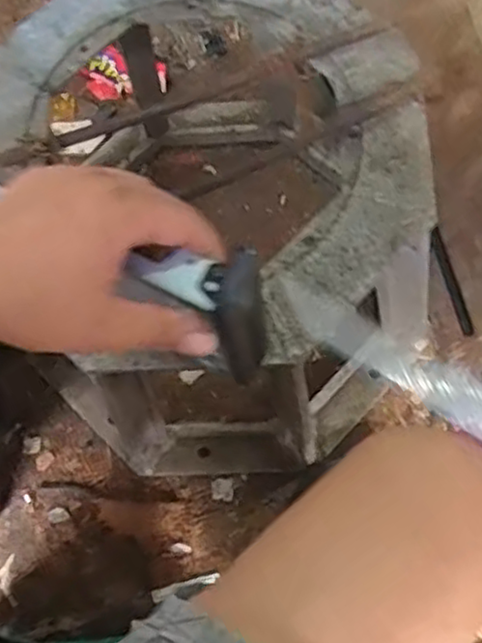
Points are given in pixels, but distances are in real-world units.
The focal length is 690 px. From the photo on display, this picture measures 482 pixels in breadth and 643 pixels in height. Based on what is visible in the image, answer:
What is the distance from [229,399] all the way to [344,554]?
515 mm

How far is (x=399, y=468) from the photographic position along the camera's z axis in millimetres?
367

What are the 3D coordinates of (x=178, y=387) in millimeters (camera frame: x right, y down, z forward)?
(-80, 83, 875)

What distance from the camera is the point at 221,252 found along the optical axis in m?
0.337

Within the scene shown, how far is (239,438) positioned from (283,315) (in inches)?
13.04

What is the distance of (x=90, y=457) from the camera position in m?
0.861

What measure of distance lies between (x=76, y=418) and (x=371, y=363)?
14.81 inches

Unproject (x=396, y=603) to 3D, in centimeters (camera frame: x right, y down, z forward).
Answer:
(7.8, 14.0, 34.9)

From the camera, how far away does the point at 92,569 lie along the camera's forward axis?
0.826m

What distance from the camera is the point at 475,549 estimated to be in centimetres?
35.0

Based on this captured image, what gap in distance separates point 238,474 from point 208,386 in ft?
0.376

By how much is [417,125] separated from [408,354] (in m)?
0.357

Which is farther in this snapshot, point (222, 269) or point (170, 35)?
point (170, 35)

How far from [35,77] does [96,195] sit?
0.359 metres

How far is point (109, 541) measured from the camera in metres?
0.827

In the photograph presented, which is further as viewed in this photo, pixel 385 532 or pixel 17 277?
pixel 385 532

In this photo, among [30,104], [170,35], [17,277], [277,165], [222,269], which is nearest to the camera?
[17,277]

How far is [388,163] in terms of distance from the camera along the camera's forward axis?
55.8 cm

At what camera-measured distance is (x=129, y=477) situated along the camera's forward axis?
859 millimetres

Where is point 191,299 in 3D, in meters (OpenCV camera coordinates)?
(-0.024, -0.011, 0.337)

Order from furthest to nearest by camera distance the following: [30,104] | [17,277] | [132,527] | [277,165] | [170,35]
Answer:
[170,35], [277,165], [132,527], [30,104], [17,277]

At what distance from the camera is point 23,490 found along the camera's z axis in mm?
843
